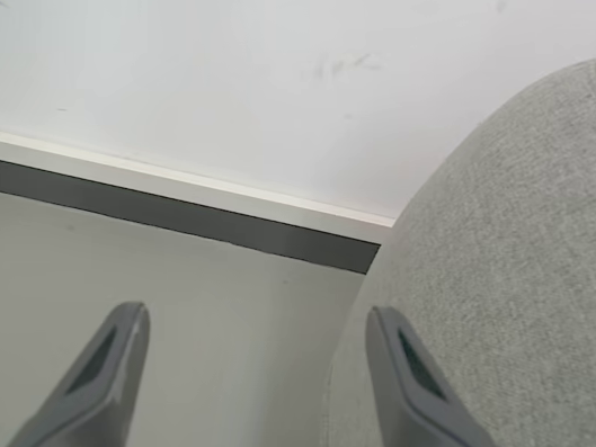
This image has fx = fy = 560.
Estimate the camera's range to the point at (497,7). ~43.2 cm
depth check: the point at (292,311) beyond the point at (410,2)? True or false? True
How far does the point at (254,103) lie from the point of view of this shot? ~49.2 cm
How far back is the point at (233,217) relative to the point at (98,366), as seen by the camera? ~47.0 cm
